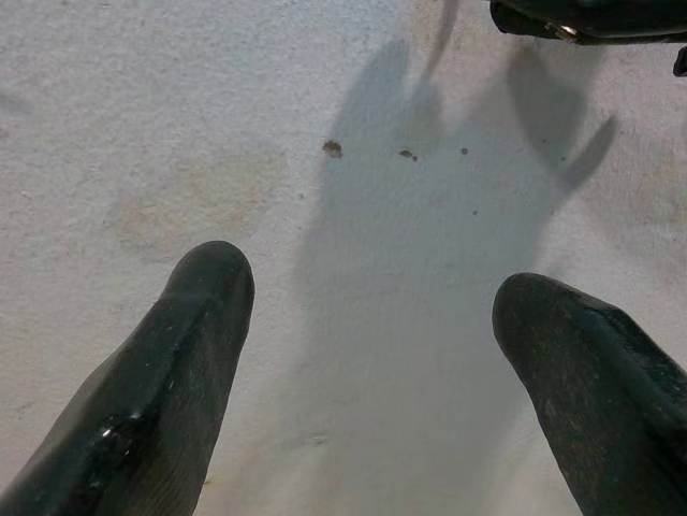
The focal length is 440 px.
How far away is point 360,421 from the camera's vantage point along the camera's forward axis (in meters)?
0.274

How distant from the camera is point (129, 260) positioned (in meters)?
0.192

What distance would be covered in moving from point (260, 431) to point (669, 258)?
0.266m

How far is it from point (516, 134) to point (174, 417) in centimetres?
18.9

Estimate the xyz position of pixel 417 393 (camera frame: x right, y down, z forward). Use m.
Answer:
(0.043, 0.085, 0.271)

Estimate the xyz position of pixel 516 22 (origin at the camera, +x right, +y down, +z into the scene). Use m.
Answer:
(0.056, -0.079, 0.142)

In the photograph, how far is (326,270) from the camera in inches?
8.47

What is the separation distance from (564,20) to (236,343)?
0.437 ft

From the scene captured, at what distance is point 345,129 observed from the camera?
0.599 ft

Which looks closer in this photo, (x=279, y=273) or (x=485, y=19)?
(x=485, y=19)

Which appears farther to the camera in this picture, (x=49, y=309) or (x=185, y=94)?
(x=49, y=309)

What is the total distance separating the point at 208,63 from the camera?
0.522ft

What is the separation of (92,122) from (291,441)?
0.685ft

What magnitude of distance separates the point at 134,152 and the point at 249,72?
0.182 feet

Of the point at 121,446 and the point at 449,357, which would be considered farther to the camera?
the point at 449,357

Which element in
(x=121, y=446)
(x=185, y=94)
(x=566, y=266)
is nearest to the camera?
(x=121, y=446)

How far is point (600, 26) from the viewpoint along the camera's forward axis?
12.7 cm

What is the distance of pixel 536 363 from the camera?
0.290ft

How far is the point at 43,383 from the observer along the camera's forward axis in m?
0.215

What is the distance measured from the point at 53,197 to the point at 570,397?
19.2cm

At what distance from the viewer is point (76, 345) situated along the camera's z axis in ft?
0.682

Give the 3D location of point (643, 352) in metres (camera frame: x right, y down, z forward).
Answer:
(0.045, 0.014, 0.066)

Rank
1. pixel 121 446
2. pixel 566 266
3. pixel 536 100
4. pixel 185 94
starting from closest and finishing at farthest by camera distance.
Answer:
1. pixel 121 446
2. pixel 185 94
3. pixel 536 100
4. pixel 566 266
